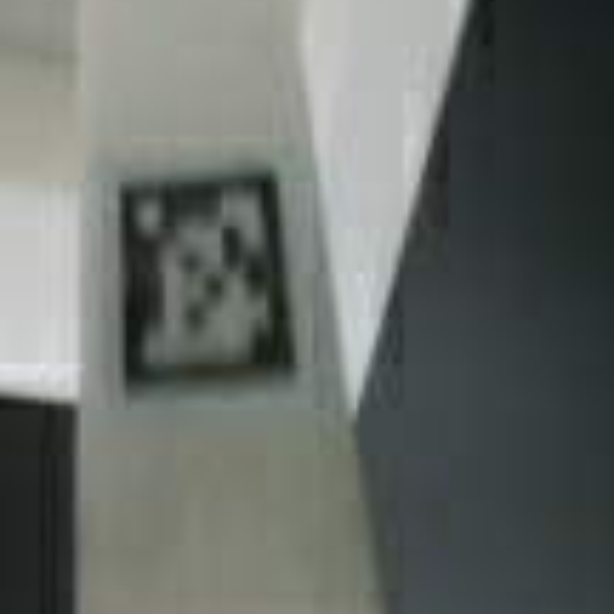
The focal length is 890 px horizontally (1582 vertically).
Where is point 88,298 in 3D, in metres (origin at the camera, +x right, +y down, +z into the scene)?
(-0.026, -0.001, 0.105)

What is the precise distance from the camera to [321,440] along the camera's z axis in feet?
0.327

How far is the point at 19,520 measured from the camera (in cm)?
21.0

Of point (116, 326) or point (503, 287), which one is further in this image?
point (503, 287)

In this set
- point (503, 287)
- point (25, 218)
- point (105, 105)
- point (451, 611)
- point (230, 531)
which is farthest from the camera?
point (451, 611)

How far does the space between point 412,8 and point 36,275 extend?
2.67 inches

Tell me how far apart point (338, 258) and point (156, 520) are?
0.079m

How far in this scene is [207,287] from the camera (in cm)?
10.7

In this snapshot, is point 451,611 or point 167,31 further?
point 451,611

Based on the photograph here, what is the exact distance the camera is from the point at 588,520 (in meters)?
0.251

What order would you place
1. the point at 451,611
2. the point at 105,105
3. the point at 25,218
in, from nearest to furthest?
the point at 105,105 → the point at 25,218 → the point at 451,611

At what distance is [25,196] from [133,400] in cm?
5.7

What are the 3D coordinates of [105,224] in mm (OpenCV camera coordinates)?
(-25, -6, 109)

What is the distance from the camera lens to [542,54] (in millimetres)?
193

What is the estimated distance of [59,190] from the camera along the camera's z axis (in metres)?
0.148

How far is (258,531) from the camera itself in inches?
3.72

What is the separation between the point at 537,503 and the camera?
244 millimetres

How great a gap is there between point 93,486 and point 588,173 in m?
0.142

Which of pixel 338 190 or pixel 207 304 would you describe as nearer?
pixel 207 304

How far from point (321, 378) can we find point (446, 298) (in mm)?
113

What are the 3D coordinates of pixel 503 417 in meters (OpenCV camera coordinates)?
(0.048, 0.016, 0.230)

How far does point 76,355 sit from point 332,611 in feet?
0.269

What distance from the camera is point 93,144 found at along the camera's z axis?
11.4 cm
